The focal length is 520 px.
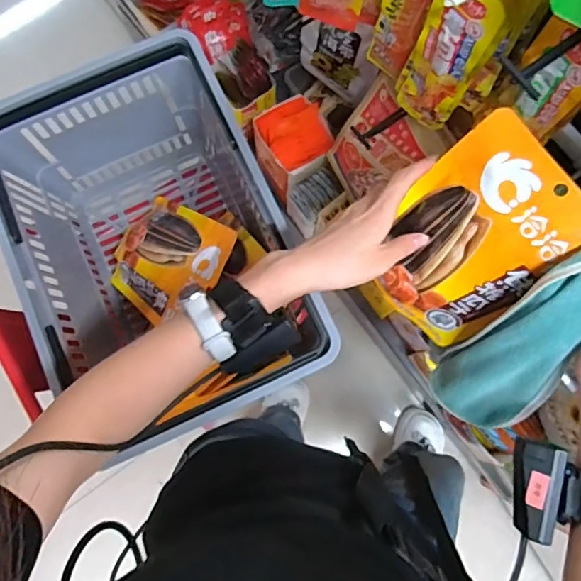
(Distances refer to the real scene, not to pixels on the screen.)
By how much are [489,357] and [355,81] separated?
0.66 meters

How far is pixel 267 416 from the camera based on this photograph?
48.92 inches

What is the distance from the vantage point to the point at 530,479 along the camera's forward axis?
395mm

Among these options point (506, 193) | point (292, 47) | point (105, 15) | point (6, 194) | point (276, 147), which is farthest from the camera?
point (105, 15)

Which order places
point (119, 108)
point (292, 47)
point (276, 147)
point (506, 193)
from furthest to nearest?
point (292, 47)
point (276, 147)
point (119, 108)
point (506, 193)

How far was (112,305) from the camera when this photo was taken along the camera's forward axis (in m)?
0.73

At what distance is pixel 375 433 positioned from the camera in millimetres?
1406

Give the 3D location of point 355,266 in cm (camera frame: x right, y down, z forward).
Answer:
(5.2, -1.9, 41.6)

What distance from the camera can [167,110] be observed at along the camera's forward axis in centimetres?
69.8

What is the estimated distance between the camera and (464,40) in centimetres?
49.5

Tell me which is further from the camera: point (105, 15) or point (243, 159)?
point (105, 15)

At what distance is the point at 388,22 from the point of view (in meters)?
0.61

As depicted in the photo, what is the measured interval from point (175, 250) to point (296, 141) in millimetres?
420

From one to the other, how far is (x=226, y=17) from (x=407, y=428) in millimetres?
1063

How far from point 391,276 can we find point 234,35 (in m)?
0.87

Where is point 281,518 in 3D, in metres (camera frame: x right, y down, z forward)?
(-0.006, 0.154, 0.362)

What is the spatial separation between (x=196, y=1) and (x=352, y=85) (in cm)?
49.4

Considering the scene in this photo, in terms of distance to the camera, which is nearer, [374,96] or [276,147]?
[374,96]

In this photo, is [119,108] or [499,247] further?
[119,108]

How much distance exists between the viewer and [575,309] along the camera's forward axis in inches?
15.87

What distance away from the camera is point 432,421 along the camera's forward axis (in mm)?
1299

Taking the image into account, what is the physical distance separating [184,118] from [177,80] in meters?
0.07

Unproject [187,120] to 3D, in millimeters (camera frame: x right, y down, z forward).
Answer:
(-146, -241, 729)
